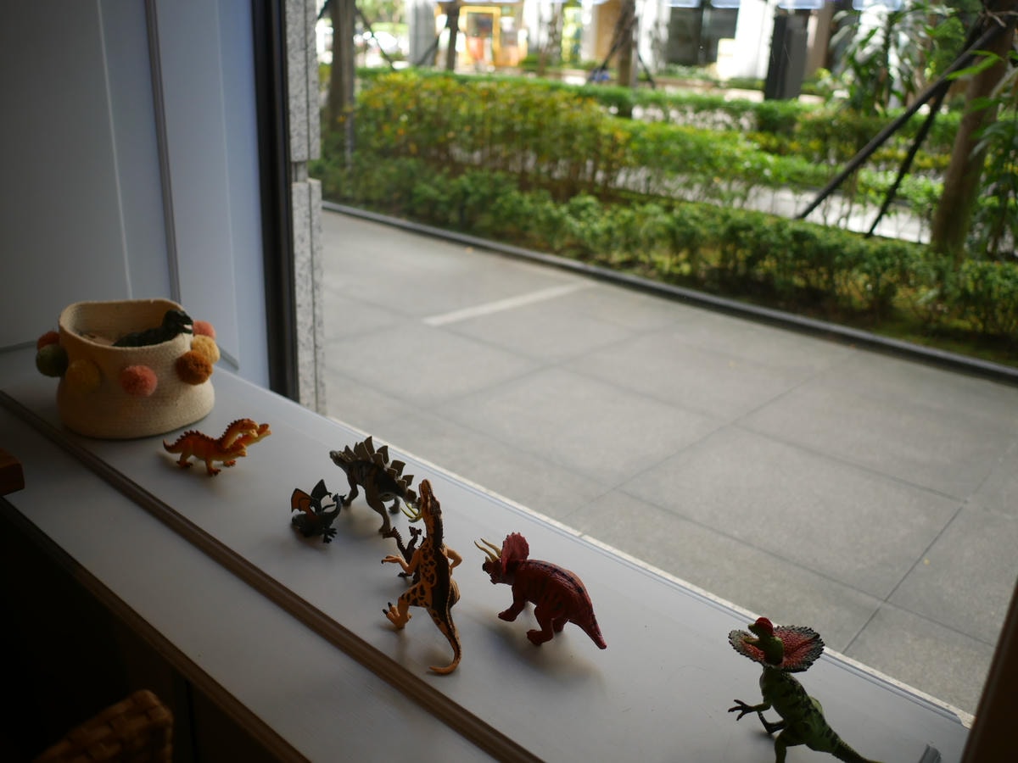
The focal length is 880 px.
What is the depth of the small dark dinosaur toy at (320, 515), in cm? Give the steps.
Edges: (324, 480), (324, 542)
True size ~ 7.2 cm
Size in pixels = 542 - 480 = 62 px
Distance from the camera = focal length * true size / size in pixels = 880 * 7.2 / 62 = 102.2 cm
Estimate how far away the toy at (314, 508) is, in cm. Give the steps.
Edges: (324, 480), (324, 543)
True size ~ 7.2 cm
Size in pixels = 543 - 480 = 63 px
Distance from the camera = focal length * true size / size in pixels = 880 * 7.2 / 63 = 100.6 cm
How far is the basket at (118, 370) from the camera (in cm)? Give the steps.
Edges: (57, 386), (214, 387)
True size ~ 22.8 cm
Size in pixels = sqrt((214 - 57)**2 + (387 - 386)**2) = 157 px
Distance from the camera = focal length * true size / size in pixels = 880 * 22.8 / 157 = 127.8 cm
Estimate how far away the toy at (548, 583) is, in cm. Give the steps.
Edges: (475, 541), (605, 648)
True size ~ 16.3 cm
Size in pixels = sqrt((605 - 475)**2 + (648 - 541)**2) = 168 px
Distance from the camera = focal length * true size / size in pixels = 880 * 16.3 / 168 = 85.4 cm
